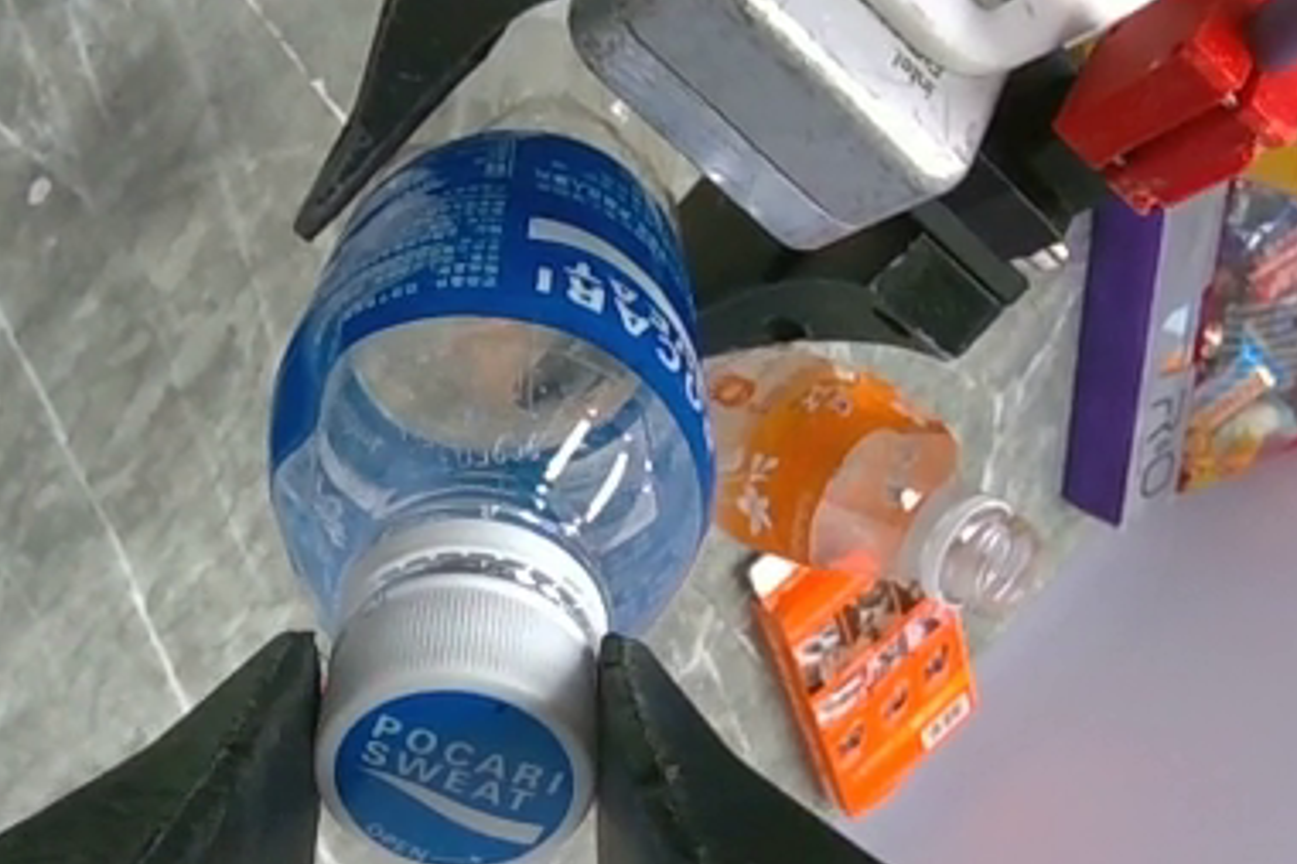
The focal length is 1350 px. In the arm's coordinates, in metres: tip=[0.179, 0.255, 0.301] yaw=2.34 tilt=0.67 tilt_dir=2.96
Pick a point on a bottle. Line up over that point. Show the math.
Bottle: pixel (489, 397)
Spot straight below the gripper: (455, 667)
Gap right in the picture: about 0.018 m
Gap up in the picture: about 0.020 m
Picture right, in the arm's axes = (cos(yaw), sin(yaw)) = (cos(2.34), sin(2.34)) = (-0.696, 0.718)
Picture up, in the arm's axes = (-sin(yaw), cos(yaw)) = (-0.718, -0.696)
Move = gap right * picture right + gap up * picture up = 0.018 * (-0.696, 0.718) + 0.020 * (-0.718, -0.696) = (-0.027, -0.001) m
Target = tip + move = (0.179, 0.255) + (-0.027, -0.001) = (0.152, 0.254) m
Length of the move = sqrt((-0.027)^2 + (-0.001)^2) = 0.027 m
Already lined up (within 0.02 m)? 0.027 >= 0.02, so no
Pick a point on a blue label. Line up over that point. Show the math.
Blue label: pixel (452, 780)
Spot straight below the gripper: (455, 667)
Gap right in the picture: about -0.008 m
Gap up in the picture: about -0.003 m
Picture right, in the arm's axes = (cos(yaw), sin(yaw)) = (cos(2.34), sin(2.34)) = (-0.696, 0.718)
Picture up, in the arm's axes = (-sin(yaw), cos(yaw)) = (-0.718, -0.696)
Move = gap right * picture right + gap up * picture up = -0.008 * (-0.696, 0.718) + (-0.003) * (-0.718, -0.696) = (0.008, -0.004) m
Target = tip + move = (0.179, 0.255) + (0.008, -0.004) = (0.187, 0.251) m
Length of the move = sqrt(0.008^2 + (-0.004)^2) = 0.009 m
Already lined up (within 0.02 m)? 0.009 < 0.02, so yes
